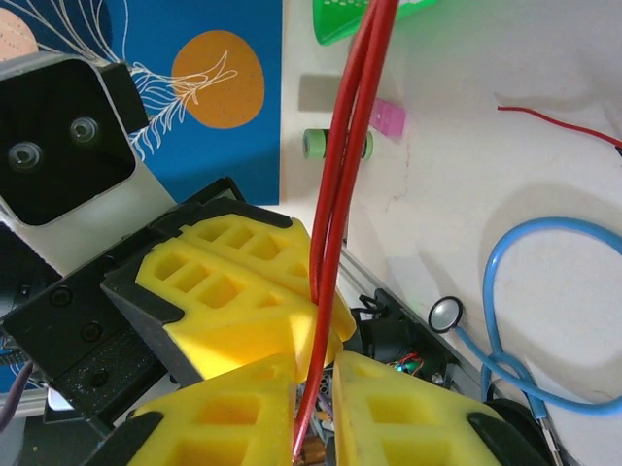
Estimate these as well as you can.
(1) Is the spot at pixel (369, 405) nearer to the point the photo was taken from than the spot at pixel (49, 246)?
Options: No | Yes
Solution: Yes
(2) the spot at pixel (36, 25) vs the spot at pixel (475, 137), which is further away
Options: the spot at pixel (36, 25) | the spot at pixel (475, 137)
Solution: the spot at pixel (36, 25)
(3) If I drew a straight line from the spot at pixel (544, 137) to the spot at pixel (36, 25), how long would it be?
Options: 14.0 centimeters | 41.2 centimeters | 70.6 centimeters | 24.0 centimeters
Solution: 70.6 centimeters
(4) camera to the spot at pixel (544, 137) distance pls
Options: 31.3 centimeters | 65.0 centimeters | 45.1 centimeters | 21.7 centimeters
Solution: 31.3 centimeters
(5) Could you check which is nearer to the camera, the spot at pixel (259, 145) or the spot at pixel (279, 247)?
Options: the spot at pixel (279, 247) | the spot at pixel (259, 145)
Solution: the spot at pixel (279, 247)
